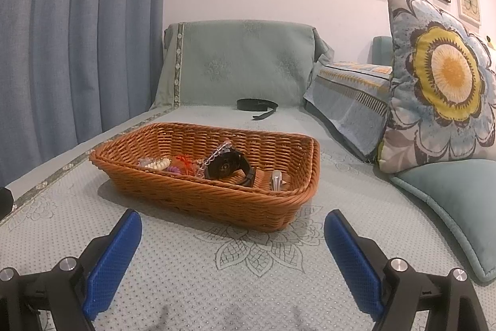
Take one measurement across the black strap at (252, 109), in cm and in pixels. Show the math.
Physical span: about 16.8 cm
Edges: (238, 109), (276, 109)
Apparent span = 276 - 238 = 38 px
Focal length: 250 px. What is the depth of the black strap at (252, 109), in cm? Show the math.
Distance = focal length * physical span / apparent span = 250 * 16.8 / 38 = 110.5 cm
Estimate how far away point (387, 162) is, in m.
0.386
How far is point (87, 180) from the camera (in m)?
0.360
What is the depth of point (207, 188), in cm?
22.9
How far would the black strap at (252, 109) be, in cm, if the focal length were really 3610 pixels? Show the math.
Distance = focal length * physical span / apparent span = 3610 * 16.8 / 38 = 1596.0 cm
